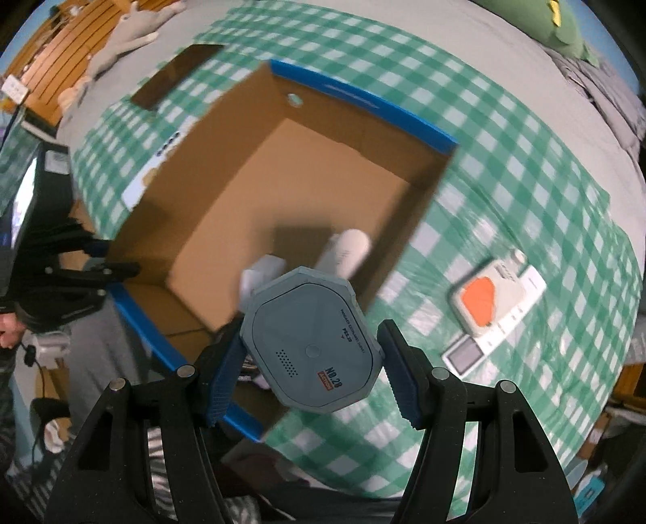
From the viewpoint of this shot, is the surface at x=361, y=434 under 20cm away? no
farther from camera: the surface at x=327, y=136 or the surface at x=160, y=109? My answer is the surface at x=160, y=109.
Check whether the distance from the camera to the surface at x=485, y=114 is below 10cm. no
